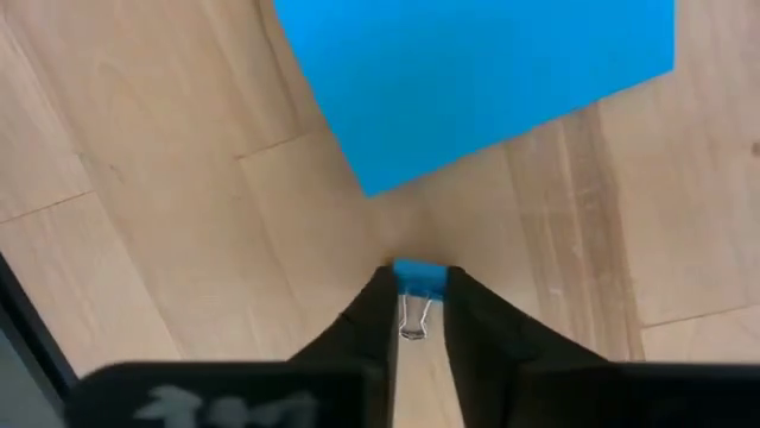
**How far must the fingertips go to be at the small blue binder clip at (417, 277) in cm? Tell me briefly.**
The fingertips are 0.8cm from the small blue binder clip at (417, 277).

